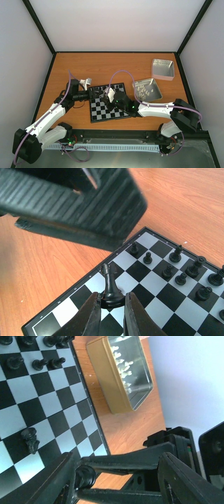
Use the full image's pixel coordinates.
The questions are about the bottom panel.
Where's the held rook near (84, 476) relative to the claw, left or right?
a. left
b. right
a. left
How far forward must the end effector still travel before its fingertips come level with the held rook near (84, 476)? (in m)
0.011 m.
